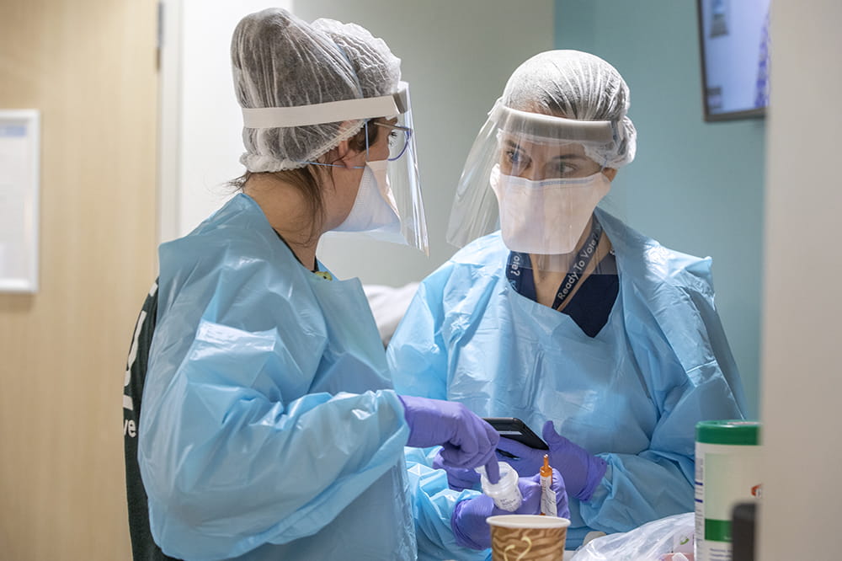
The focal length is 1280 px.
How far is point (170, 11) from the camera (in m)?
2.137
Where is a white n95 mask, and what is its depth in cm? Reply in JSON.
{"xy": [546, 211], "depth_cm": 153.0}
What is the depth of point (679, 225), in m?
1.764
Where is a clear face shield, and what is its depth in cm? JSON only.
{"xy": [377, 171], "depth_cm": 143.9}
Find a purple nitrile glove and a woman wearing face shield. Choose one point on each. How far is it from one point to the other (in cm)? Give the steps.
Purple nitrile glove: pixel (486, 508), depth ≈ 141.8 cm
Woman wearing face shield: pixel (564, 320), depth ≈ 157.4 cm
Difference across the image ≈ 22.9 cm
Depth difference = 157.4 − 141.8 = 15.6 cm
Distance = √(difference across the image² + depth difference²) = √(22.9² + 15.6²) = 27.7 cm
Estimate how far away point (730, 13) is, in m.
1.660
